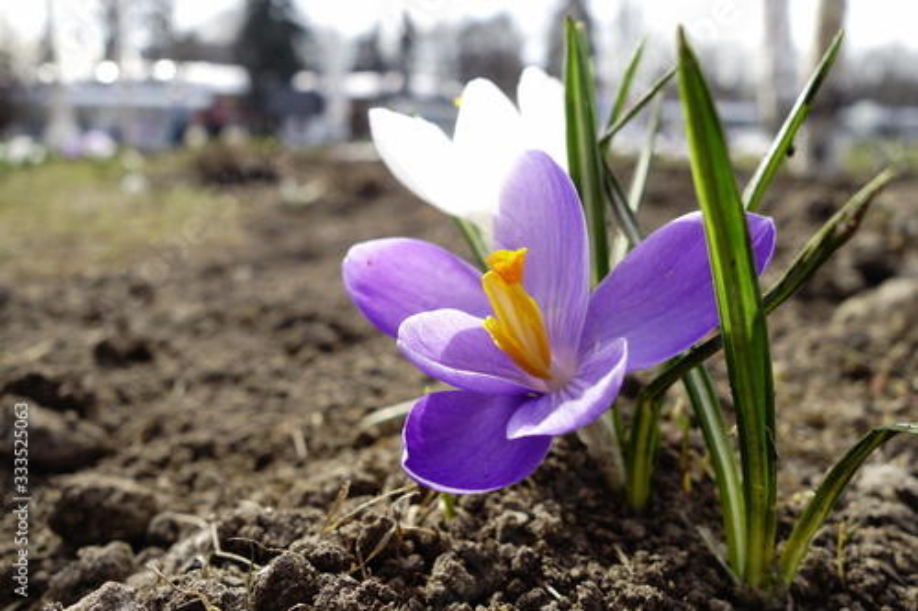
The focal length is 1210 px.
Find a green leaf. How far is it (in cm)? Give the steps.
Position in the image: (733, 316)
Edges: (683, 35), (772, 575)
Apparent span = √((772 - 683)² + (575 - 35)²) = 547 px
Actual span ≈ 9.6 cm
Depth = focal length × actual span / apparent span = 1210 × 9.6 / 547 = 21.2 cm
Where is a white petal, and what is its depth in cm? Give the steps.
Position in the image: (485, 145)
Edges: (481, 217), (489, 81)
Apparent span = √((489 - 481)² + (217 - 81)²) = 136 px
Actual span ≈ 2.7 cm
Depth = focal length × actual span / apparent span = 1210 × 2.7 / 136 = 24.0 cm
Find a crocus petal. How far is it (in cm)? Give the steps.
Position in the image: (548, 244)
Edges: (527, 151), (573, 358)
Apparent span = √((573 - 527)² + (358 - 151)²) = 212 px
Actual span ≈ 4.1 cm
Depth = focal length × actual span / apparent span = 1210 × 4.1 / 212 = 23.4 cm
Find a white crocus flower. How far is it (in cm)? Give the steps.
Position in the image: (474, 145)
Edges: (395, 175), (562, 111)
Apparent span = √((562 - 395)² + (175 - 111)²) = 179 px
Actual span ≈ 3.6 cm
Depth = focal length × actual span / apparent span = 1210 × 3.6 / 179 = 24.3 cm
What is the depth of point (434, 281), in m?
0.25
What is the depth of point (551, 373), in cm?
23.2
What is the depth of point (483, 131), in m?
0.24
